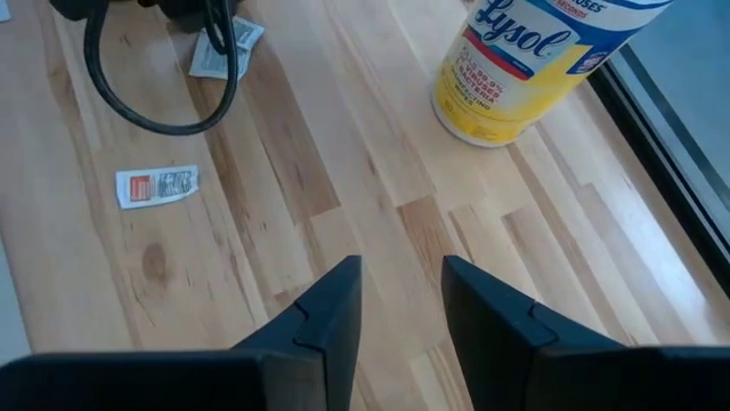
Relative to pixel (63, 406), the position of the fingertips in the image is higher.
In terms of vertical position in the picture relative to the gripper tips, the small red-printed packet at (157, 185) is further up.
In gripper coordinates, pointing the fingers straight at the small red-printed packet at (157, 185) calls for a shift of 7.3 in left and 1.4 in down.
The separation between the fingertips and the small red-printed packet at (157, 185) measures 10.6 in.
